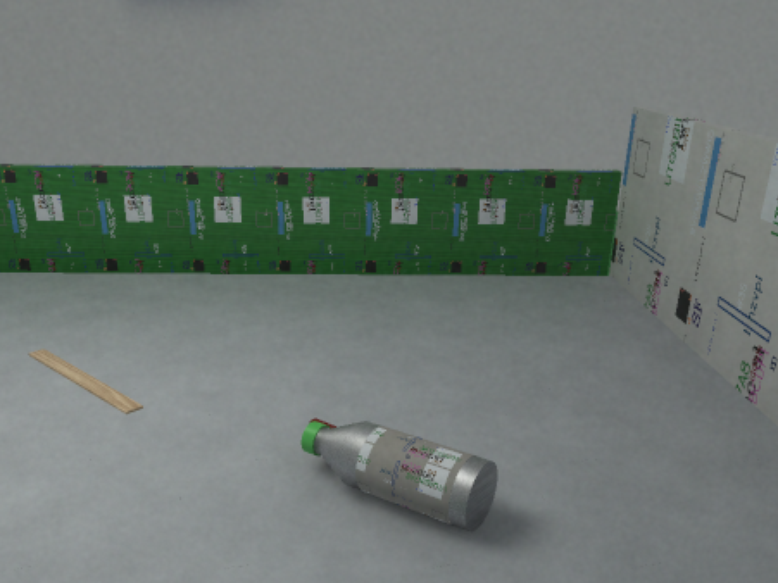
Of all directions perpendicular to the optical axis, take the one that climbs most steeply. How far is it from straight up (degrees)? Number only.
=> 18
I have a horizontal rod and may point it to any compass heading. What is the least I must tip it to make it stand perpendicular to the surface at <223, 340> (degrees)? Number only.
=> 90
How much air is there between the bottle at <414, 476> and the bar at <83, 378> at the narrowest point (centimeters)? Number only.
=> 22.1
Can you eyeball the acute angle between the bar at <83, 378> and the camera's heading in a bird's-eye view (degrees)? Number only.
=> 49
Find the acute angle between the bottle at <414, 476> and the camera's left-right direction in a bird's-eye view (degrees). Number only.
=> 32
